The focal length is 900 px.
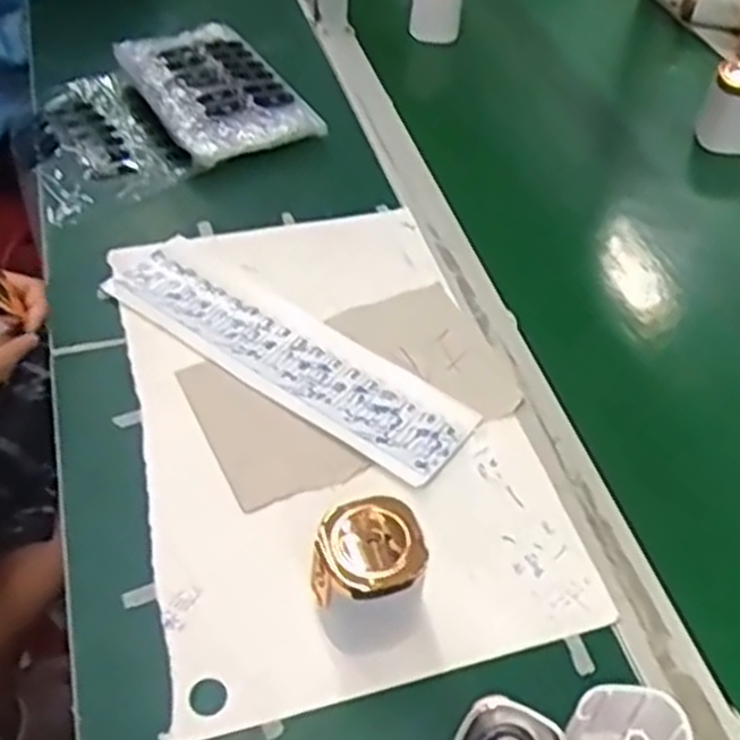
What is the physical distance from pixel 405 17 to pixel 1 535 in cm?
70.7

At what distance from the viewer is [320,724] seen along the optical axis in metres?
0.483

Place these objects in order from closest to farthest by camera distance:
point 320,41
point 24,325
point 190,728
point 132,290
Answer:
point 190,728, point 24,325, point 132,290, point 320,41

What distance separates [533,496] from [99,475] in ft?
0.921

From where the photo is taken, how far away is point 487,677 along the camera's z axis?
0.503 metres

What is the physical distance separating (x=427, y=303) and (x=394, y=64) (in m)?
0.445

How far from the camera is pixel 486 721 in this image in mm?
447

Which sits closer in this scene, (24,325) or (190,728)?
(190,728)

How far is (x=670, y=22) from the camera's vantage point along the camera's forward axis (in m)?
1.099

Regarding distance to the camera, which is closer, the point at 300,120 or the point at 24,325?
the point at 24,325

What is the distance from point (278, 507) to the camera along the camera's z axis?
0.570m

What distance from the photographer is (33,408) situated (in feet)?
3.198

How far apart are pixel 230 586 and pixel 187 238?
32.2 centimetres

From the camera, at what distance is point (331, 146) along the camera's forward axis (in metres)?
0.807

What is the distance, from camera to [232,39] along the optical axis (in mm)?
911

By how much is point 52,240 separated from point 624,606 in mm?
524

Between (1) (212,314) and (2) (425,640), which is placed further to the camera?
(1) (212,314)

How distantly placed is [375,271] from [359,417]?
15.0 cm

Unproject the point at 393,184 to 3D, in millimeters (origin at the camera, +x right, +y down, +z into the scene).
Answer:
(21, -165, 792)

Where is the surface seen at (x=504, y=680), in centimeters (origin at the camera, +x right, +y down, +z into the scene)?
(7.5, 17.3, 50.2)

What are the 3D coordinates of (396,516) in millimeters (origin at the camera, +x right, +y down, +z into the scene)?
(14, 79, 485)

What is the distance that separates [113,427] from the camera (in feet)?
1.985

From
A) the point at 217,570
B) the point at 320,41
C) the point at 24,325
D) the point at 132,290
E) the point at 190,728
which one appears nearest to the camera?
the point at 190,728
